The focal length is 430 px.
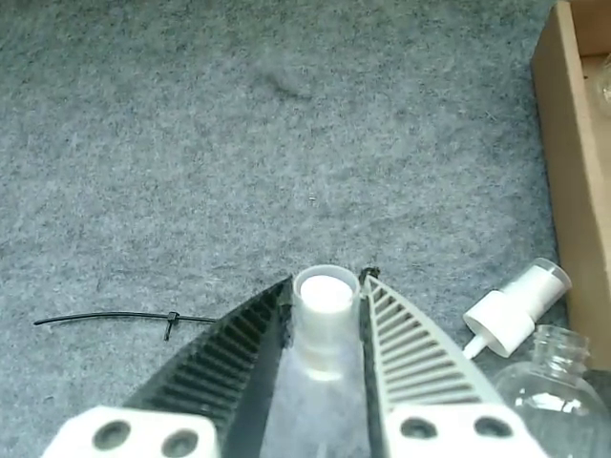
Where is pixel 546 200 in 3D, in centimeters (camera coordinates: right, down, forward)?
(11.2, -1.3, 20.1)

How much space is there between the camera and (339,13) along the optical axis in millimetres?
247

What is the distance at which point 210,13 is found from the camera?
263 mm

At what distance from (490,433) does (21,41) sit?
0.343m

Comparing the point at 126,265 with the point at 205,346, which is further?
the point at 126,265

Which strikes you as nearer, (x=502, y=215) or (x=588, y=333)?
(x=588, y=333)

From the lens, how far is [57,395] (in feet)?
0.707

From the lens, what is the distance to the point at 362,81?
0.233 metres

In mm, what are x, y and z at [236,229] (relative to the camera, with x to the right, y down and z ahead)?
(-36, 0, 223)

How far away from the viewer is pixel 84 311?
22.5 cm

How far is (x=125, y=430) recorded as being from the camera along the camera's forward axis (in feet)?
0.243

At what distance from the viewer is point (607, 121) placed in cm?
20.4

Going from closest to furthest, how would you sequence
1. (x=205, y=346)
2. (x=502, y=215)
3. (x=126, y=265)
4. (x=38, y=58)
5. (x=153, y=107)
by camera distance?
(x=205, y=346) → (x=502, y=215) → (x=126, y=265) → (x=153, y=107) → (x=38, y=58)

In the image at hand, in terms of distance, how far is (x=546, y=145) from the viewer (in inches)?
7.95

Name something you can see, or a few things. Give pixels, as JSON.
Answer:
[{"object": "thin black tie", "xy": [173, 316]}]

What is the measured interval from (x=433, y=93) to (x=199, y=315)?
16.5 centimetres

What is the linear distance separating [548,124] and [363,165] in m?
0.086

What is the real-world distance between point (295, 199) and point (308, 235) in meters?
0.020
